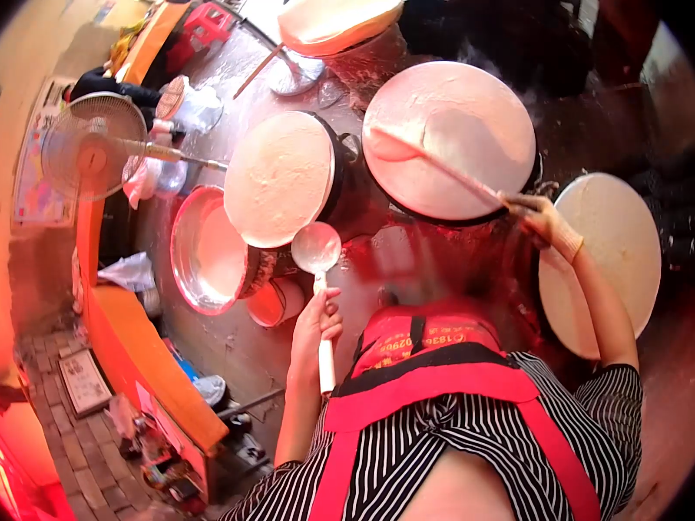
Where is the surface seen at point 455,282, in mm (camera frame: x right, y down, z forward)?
(553, 111, 1294)

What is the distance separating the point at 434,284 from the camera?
1.35m

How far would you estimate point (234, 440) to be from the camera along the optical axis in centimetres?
178.3

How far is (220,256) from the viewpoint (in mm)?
1096

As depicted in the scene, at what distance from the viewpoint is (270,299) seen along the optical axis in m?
1.37

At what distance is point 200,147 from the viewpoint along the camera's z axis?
78.62 inches

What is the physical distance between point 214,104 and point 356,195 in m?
2.02

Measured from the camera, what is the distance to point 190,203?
40.12 inches

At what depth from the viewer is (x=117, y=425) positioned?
1170 mm

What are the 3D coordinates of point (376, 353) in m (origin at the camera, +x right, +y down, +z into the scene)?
(0.053, 0.167, 0.462)

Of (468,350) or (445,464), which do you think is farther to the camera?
(468,350)

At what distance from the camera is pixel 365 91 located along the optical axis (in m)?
0.83

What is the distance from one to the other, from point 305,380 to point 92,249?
8.634 ft

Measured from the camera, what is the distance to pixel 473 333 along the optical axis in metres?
0.42

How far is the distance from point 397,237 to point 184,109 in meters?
2.05

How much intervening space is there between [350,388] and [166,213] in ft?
8.88

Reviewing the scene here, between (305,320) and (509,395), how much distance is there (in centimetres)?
29.1

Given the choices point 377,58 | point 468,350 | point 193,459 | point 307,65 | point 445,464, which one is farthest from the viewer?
point 307,65

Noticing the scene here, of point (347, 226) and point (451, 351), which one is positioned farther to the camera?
point (347, 226)

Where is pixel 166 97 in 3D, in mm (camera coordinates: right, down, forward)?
(-1399, -1303, 1446)

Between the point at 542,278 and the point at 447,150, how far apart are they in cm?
31.4

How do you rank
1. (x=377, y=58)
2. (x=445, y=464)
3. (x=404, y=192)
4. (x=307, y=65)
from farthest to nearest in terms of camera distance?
1. (x=307, y=65)
2. (x=377, y=58)
3. (x=404, y=192)
4. (x=445, y=464)
